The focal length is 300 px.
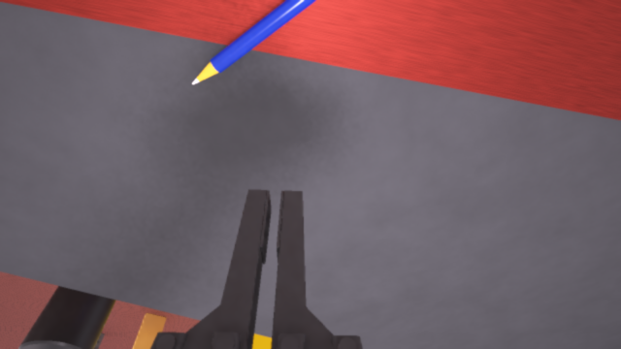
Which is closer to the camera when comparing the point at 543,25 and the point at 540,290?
the point at 543,25

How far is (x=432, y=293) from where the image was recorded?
435 millimetres

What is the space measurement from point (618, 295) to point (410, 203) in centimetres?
43.9

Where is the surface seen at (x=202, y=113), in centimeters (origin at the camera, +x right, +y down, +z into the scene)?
(-8.5, -4.8, 23.8)

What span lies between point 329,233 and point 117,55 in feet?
0.82

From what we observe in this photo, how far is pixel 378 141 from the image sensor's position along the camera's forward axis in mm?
264

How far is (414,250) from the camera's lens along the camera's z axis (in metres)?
0.37

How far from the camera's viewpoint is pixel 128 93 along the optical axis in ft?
0.73

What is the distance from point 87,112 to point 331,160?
19.8 cm

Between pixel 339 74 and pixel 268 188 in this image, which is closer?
pixel 339 74

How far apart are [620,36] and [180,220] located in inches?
15.67

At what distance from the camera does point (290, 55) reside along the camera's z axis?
213mm

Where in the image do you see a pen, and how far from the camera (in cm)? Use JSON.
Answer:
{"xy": [253, 37], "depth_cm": 19.4}

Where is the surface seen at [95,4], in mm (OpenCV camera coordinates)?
(-133, -105, 187)

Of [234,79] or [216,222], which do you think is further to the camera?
[216,222]

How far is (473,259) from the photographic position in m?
0.39

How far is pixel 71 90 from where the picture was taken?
0.22m

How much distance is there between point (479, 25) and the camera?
20.8cm
